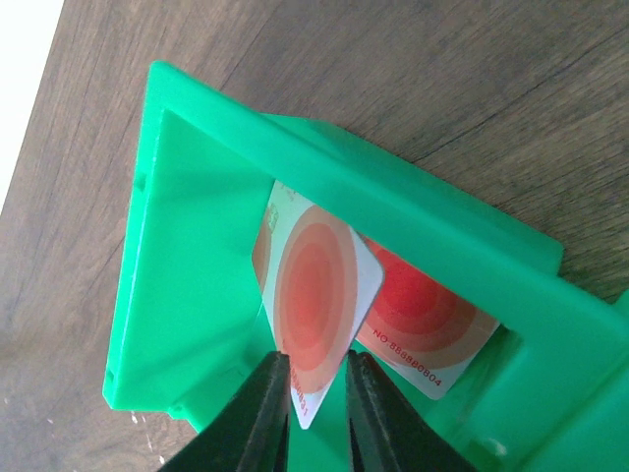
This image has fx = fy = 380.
Depth to the surface at (226,76), please. (Unit: inches) Reply in plain English. Answer: Maybe 7.8 inches.
How far is the surface at (362,347) from where the picture was taken? (Unit: inches) Reply in plain English. Answer: Close to 5.9 inches.
what depth is the surface at (492,63) at
(Unit: inches) Reply in plain English. Answer: 4.9 inches or so.
In this image, which is closer: the surface at (340,182) or the surface at (300,276)? Reply in plain English. Answer: The surface at (340,182) is in front.
So how far away from us is the surface at (97,22) in this picture? (Unit: inches) Reply in plain English. Answer: Close to 10.2 inches.
